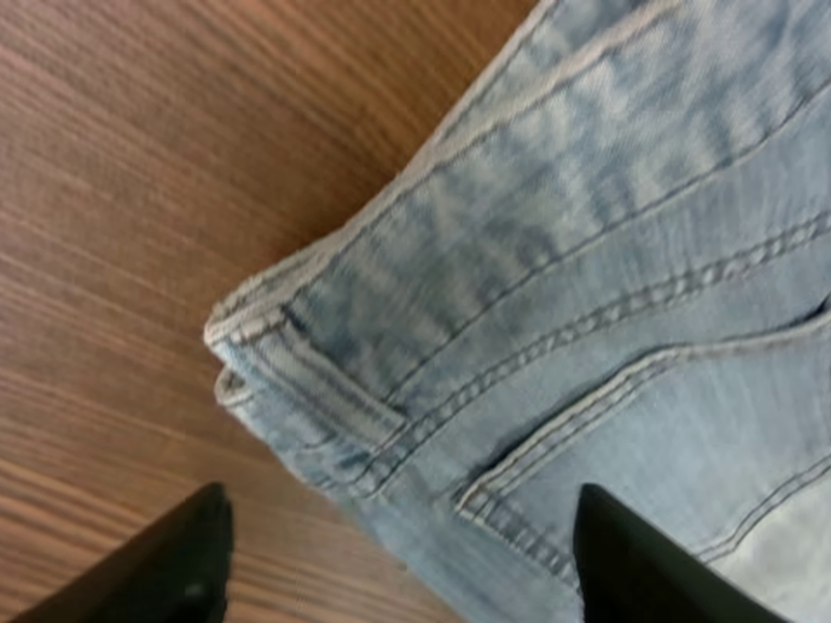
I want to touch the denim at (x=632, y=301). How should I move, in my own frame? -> right by 5.6 centimeters, up by 1.4 centimeters, forward by 5.5 centimeters
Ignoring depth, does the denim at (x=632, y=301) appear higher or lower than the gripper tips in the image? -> higher
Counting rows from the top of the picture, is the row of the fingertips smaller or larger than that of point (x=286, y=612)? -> smaller
